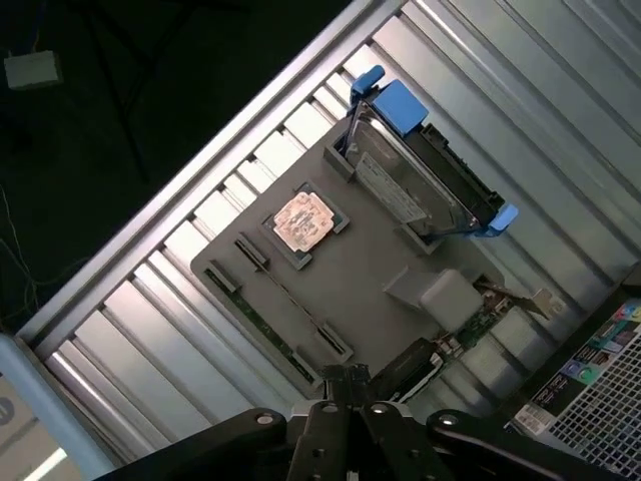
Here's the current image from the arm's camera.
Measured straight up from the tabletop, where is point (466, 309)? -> 0.144 m
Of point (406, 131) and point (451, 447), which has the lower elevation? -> Point (406, 131)
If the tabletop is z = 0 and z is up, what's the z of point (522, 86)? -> 0.000 m
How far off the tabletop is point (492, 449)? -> 0.285 m
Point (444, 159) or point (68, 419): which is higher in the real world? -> Point (444, 159)
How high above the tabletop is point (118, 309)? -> 0.000 m
